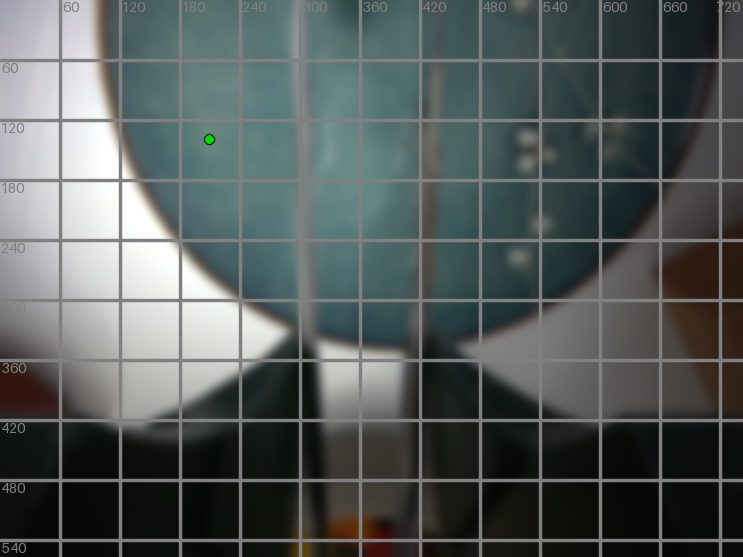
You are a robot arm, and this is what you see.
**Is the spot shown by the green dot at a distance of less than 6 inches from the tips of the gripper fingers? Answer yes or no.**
yes

